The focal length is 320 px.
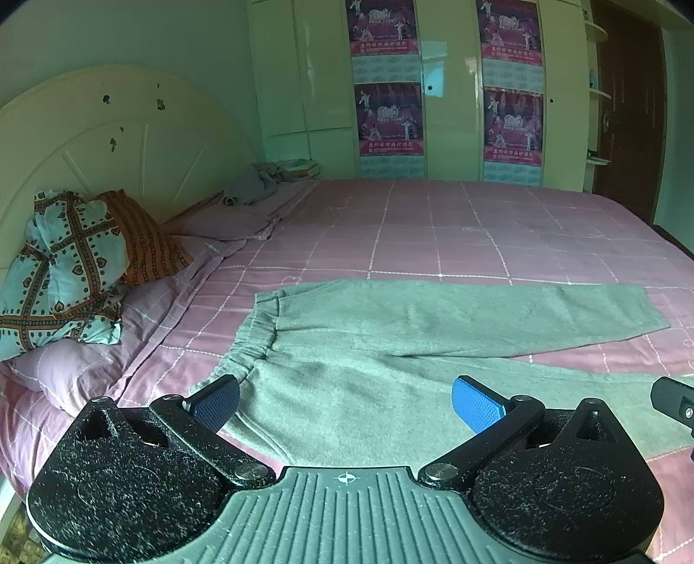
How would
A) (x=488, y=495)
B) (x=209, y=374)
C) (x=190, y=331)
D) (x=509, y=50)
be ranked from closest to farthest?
(x=488, y=495) < (x=209, y=374) < (x=190, y=331) < (x=509, y=50)

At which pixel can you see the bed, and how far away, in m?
(434, 234), 0.855 m

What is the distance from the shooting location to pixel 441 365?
18.33 inches

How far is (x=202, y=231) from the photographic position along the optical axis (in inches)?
36.39

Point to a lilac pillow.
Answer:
[65, 369]

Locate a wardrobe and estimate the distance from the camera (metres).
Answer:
(451, 87), 1.522 metres

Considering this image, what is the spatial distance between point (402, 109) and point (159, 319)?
172.5 cm

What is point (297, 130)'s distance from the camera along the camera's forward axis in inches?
71.88

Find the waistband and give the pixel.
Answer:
[250, 347]

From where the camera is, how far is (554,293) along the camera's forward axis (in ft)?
1.910

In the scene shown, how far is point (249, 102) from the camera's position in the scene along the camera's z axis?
1607 millimetres

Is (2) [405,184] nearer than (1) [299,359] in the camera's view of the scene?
No

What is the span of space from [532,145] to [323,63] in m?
1.380

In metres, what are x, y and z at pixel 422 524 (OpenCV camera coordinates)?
(0.013, 0.040, 0.046)

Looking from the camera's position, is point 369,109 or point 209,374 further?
point 369,109

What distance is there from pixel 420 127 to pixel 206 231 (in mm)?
1428

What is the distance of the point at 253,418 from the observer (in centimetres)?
40.6

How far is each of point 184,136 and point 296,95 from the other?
2.984 feet

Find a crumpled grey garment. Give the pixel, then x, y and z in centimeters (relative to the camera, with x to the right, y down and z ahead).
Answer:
[256, 185], at (-37.8, -47.4, 124.0)

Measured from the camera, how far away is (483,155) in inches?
68.24

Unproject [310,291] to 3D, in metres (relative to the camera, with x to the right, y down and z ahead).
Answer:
(-0.077, -0.017, 0.658)

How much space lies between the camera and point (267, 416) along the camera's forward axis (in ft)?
1.341
